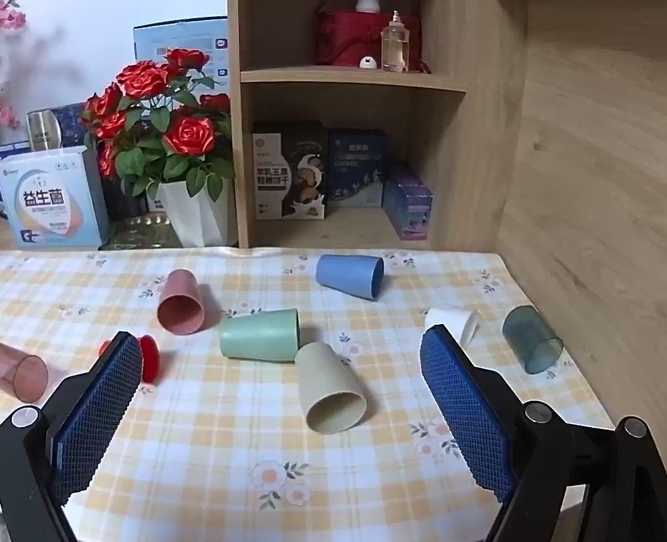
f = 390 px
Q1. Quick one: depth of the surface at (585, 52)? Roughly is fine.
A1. 0.43 m

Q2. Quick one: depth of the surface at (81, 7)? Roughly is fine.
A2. 0.70 m

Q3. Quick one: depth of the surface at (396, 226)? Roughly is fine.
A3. 0.93 m

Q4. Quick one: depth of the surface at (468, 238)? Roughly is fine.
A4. 0.80 m

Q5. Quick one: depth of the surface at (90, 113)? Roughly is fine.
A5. 0.64 m

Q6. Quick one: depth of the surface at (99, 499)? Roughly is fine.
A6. 0.31 m

